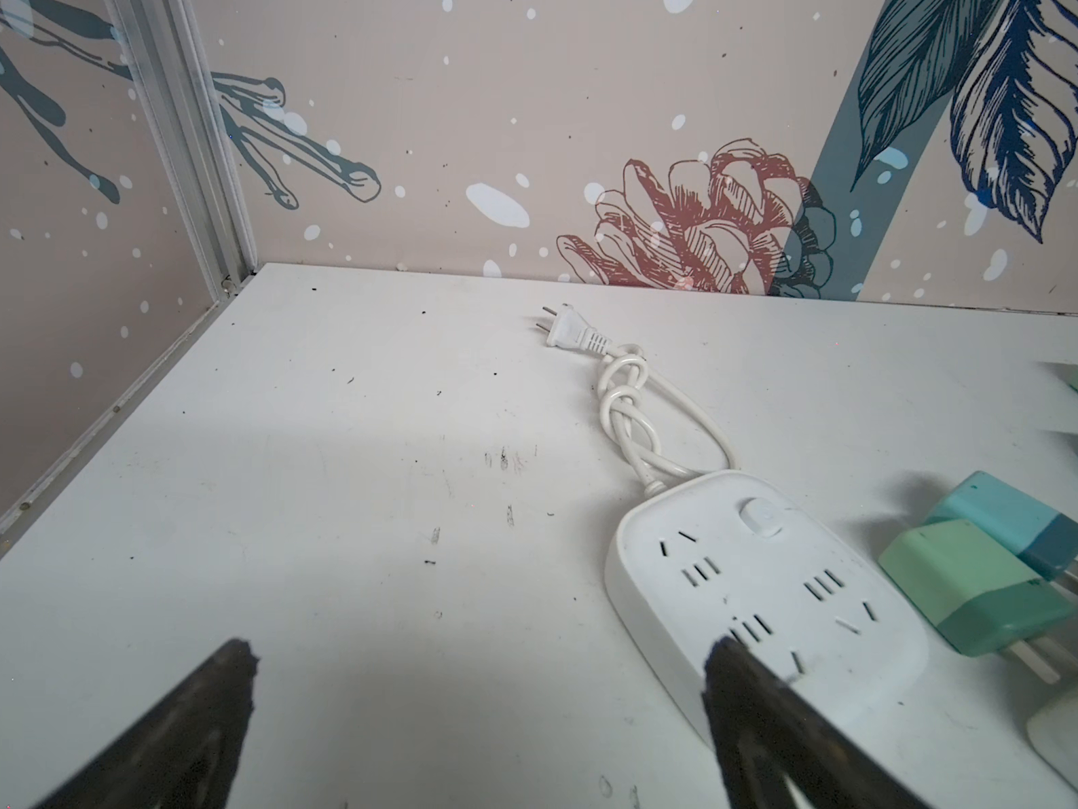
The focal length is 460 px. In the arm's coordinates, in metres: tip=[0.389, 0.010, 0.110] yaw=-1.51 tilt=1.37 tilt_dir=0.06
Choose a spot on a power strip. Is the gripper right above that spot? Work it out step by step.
Power strip: pixel (721, 562)
Spot straight below the gripper: (465, 802)
Error right in the image: about 0.106 m
Error up in the image: about 0.067 m
Image right, in the arm's axes = (cos(yaw), sin(yaw)) = (cos(-1.51), sin(-1.51)) = (0.061, -0.998)
Image up, in the arm's axes = (-sin(yaw), cos(yaw)) = (0.998, 0.061)
Move = error right * image right + error up * image up = 0.106 * (0.061, -0.998) + 0.067 * (0.998, 0.061) = (0.073, -0.102) m
Target = tip + move = (0.389, 0.010) + (0.073, -0.102) = (0.462, -0.092) m
Length of the move = sqrt(0.073^2 + (-0.102)^2) = 0.125 m
Lined up (within 0.02 m)? 0.125 >= 0.02, so no
